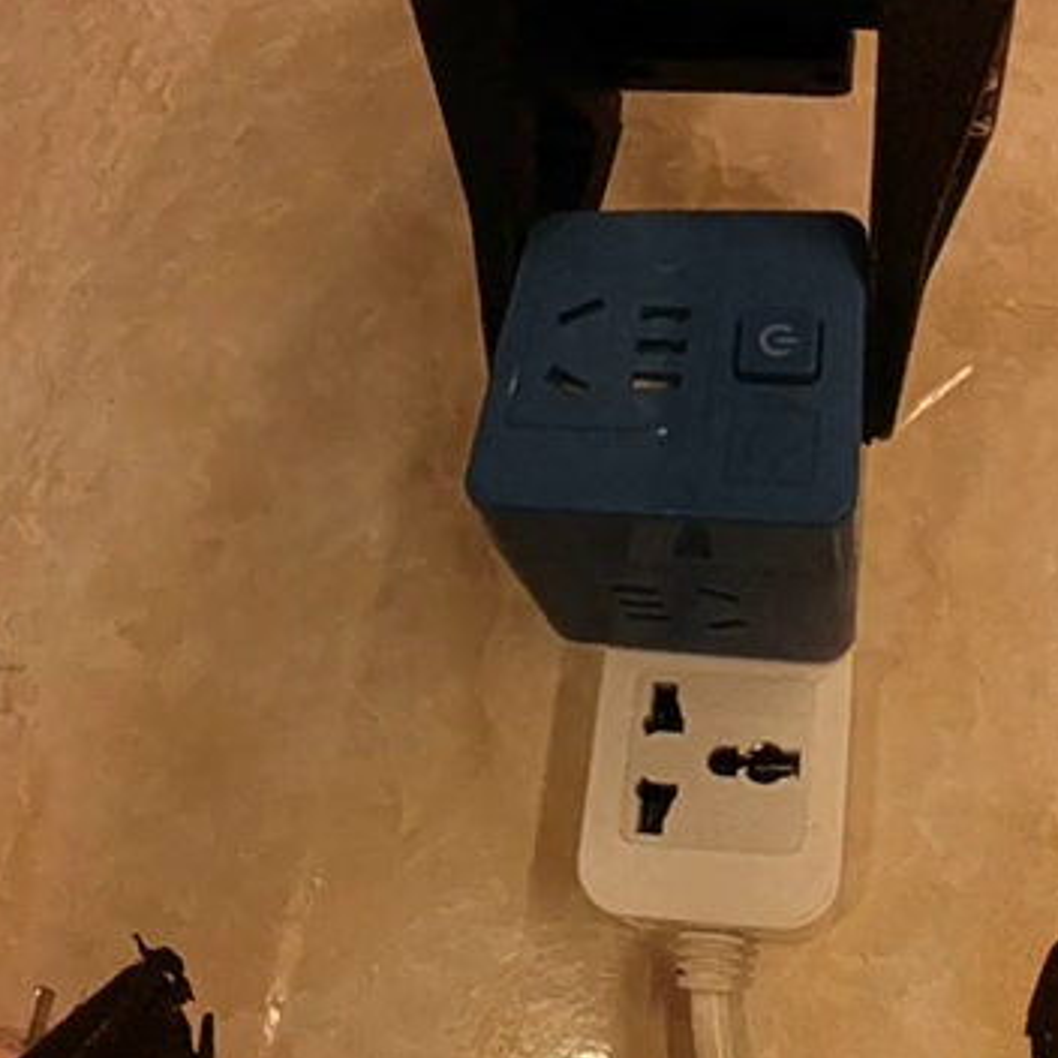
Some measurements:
The breadth of the white power strip located at 719,767 is about 4.7 centimeters.
The estimated depth of the white power strip located at 719,767 from the camera is 19.1 centimeters.
